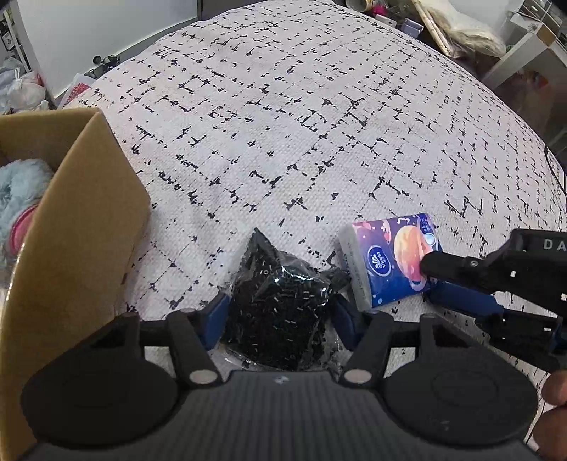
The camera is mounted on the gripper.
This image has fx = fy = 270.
Measured from the camera, the closer of point [158, 70] and point [267, 234] is point [267, 234].
Point [145, 168] lies at roughly 18 cm from the camera.
The scene depth at point [386, 277] is 14 cm.
Point [220, 190] is at a depth of 18 cm.
In camera coordinates, point [365, 55] has a depth of 28 cm.
